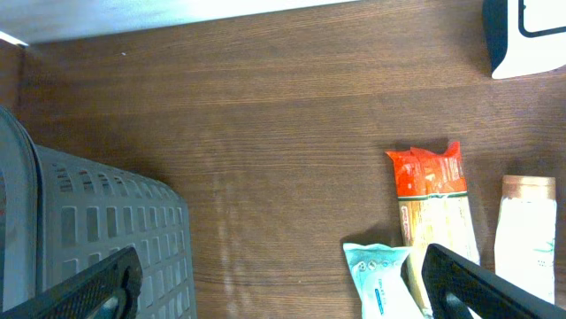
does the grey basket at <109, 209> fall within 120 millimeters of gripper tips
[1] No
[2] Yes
[1]
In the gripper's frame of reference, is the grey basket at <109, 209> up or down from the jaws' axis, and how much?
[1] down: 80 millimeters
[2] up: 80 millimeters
[1]
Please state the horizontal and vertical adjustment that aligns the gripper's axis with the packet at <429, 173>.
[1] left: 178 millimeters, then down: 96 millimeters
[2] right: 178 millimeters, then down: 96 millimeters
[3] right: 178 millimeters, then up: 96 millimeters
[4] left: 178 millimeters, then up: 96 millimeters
[2]
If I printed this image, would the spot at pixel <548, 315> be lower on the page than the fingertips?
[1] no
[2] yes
[2]
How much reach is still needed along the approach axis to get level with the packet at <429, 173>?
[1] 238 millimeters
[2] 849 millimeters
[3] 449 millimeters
[1]
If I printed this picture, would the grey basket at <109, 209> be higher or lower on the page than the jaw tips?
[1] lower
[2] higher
[2]
